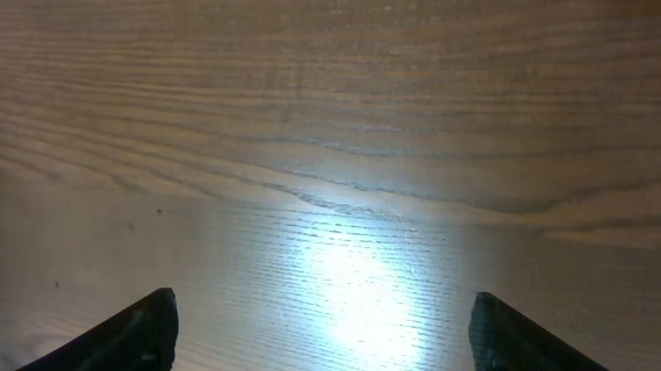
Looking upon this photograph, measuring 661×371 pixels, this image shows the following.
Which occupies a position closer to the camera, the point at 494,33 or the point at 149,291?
the point at 494,33

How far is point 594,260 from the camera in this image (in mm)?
241

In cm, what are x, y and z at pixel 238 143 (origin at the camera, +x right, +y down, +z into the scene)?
(-7.1, -3.3, 28.8)

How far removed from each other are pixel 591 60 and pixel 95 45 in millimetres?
353

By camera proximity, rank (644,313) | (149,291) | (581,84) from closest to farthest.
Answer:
1. (581,84)
2. (644,313)
3. (149,291)

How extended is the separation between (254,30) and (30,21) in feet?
0.690

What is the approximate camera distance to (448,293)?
274 mm

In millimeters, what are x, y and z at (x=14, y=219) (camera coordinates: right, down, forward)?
(-330, 36, 385)

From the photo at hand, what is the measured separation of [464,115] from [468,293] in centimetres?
12.7

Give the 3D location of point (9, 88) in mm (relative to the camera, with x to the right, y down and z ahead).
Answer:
(-296, -90, 339)

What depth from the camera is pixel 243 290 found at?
326 mm

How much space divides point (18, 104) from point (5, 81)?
0.075 feet

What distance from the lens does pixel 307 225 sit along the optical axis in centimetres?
29.1

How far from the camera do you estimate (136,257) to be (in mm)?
351

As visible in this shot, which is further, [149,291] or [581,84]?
[149,291]

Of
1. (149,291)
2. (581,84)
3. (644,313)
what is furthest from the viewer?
(149,291)

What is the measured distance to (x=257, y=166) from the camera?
11.39 inches

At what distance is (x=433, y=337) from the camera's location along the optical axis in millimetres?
287

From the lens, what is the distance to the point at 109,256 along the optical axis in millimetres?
360

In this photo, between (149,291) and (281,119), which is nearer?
(281,119)

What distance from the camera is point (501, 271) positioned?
0.259 m

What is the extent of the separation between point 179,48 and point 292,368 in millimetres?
283

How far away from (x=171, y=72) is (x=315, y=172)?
0.137 m
